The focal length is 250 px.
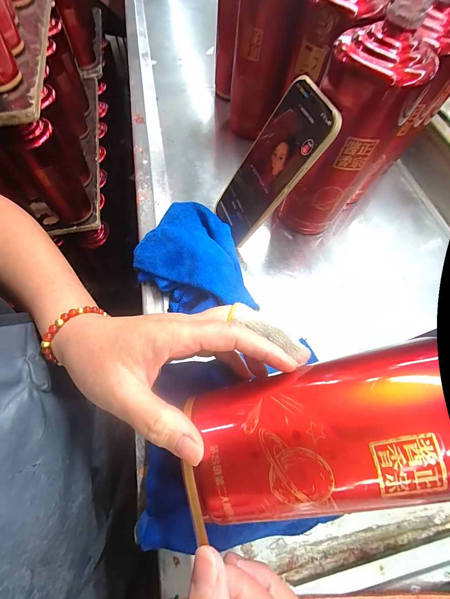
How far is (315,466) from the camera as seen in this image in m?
0.122

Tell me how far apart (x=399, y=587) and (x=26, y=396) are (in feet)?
0.981

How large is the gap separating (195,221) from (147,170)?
0.137m

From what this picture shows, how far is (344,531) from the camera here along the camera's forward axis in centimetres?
20.1

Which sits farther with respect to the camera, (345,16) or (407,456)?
(345,16)

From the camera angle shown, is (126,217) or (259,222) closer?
(259,222)

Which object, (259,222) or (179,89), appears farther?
(179,89)

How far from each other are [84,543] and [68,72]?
2.569ft

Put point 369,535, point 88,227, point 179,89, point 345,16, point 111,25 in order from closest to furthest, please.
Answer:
point 369,535, point 345,16, point 88,227, point 179,89, point 111,25

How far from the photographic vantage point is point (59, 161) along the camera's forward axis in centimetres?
41.4

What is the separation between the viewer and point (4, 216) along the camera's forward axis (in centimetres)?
24.2

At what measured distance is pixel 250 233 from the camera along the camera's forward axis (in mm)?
298

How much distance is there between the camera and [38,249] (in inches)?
9.01

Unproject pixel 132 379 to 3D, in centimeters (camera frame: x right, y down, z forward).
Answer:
(-5.8, 5.0, 14.8)

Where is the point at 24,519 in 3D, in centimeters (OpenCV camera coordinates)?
(-11.9, 13.0, 13.4)

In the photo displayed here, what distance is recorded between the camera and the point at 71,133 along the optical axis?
524 mm

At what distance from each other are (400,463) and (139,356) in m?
0.144

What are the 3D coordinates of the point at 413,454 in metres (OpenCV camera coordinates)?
(0.086, 0.072, 0.117)

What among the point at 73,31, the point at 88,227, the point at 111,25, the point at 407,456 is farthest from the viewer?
the point at 111,25

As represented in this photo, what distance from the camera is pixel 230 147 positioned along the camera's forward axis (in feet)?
1.378

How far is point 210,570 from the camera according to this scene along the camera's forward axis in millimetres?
112

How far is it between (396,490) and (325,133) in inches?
9.73

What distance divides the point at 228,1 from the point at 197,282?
72.2cm
